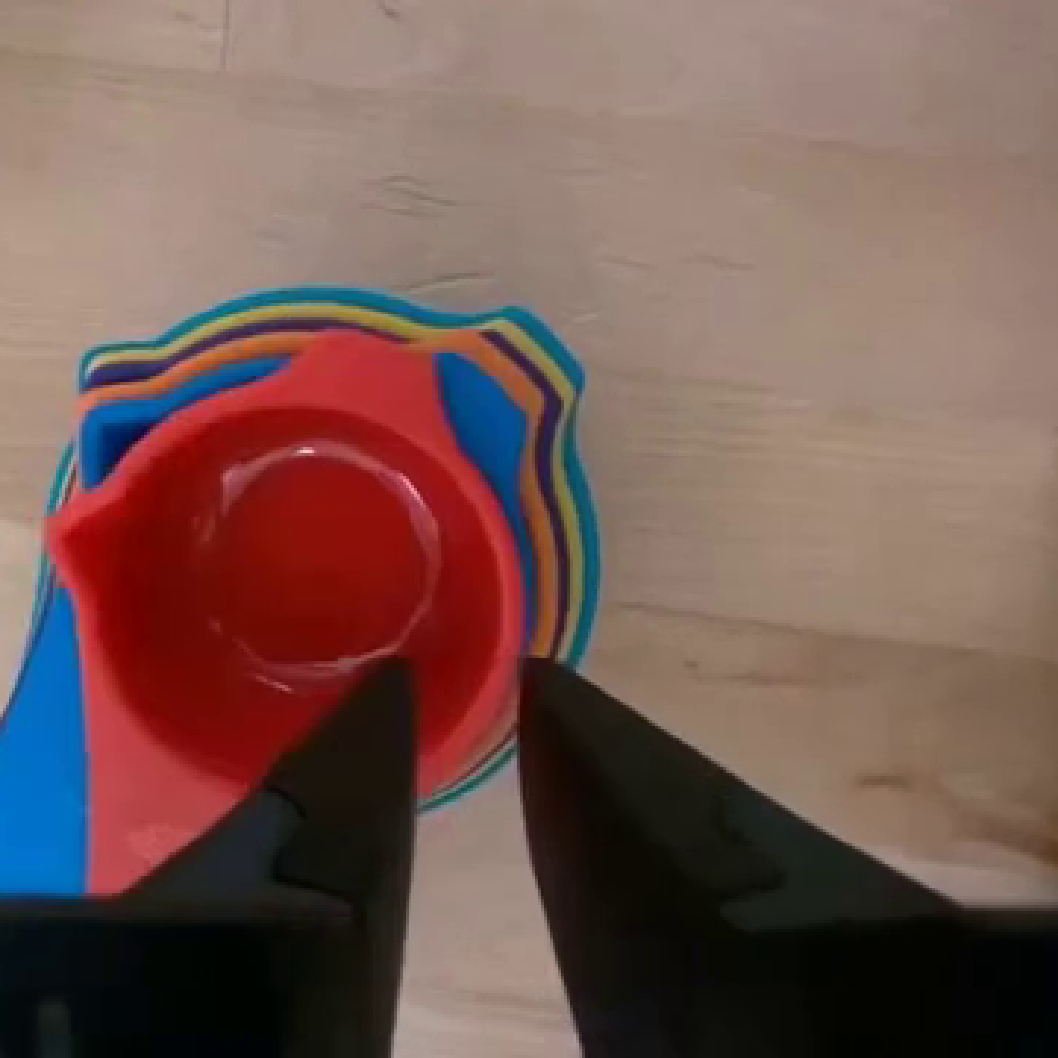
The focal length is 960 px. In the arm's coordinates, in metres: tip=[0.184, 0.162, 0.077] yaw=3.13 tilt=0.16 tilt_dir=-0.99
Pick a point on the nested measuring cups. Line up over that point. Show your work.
Nested measuring cups: at (312, 603)
Where the gripper would land: (481, 629)
Offset right in the picture ≈ -0.024 m
Offset up in the picture ≈ 0.001 m
Picture right, in the arm's axes = (cos(yaw), sin(yaw)) = (cos(3.13), sin(3.13)) = (-1.000, 0.012)
Picture up, in the arm's axes = (-sin(yaw), cos(yaw)) = (-0.012, -1.000)
Move = offset right × picture right + offset up × picture up = -0.024 × (-1.000, 0.012) + 0.001 × (-0.012, -1.000) = (0.024, -0.001) m
Goal = tip + move = (0.184, 0.162) + (0.024, -0.001) = (0.208, 0.161) m
Length of the move = √(0.024² + (-0.001)²) = 0.024 m
Lined up to begin with (within 0.02 m)? 0.024 ≥ 0.02, so no
